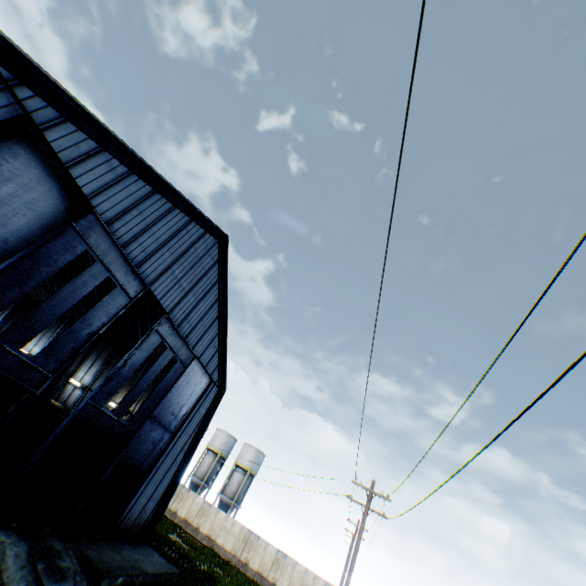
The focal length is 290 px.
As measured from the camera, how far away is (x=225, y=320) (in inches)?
875

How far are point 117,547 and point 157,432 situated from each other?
239 inches

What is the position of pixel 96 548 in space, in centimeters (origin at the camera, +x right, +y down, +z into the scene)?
(-1008, 1309, 1504)

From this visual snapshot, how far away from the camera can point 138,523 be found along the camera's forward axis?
64.0 feet

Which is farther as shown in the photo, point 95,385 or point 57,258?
point 95,385

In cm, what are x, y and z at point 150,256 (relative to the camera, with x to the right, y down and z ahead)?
(-734, -186, 1510)

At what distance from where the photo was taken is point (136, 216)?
45.4ft

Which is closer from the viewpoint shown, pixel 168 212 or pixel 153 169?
pixel 153 169

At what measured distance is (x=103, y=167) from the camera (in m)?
12.0

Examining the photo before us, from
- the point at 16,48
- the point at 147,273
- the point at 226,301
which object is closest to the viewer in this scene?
the point at 16,48

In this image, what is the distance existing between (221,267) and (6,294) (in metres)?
11.7

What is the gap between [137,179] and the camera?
1343 centimetres

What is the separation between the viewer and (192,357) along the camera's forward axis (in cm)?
1997

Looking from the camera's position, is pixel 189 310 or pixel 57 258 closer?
pixel 57 258

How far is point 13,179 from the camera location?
996cm

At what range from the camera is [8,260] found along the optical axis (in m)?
9.94

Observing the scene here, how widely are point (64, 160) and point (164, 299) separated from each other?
7968mm

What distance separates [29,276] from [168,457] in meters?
15.7

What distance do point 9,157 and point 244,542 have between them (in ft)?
140

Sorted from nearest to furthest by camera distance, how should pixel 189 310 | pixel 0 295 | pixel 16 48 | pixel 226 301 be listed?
1. pixel 16 48
2. pixel 0 295
3. pixel 189 310
4. pixel 226 301

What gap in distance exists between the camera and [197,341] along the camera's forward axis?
2022 centimetres

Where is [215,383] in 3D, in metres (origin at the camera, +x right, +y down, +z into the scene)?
(-6.21, 7.24, 23.52)

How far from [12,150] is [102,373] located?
24.0 m
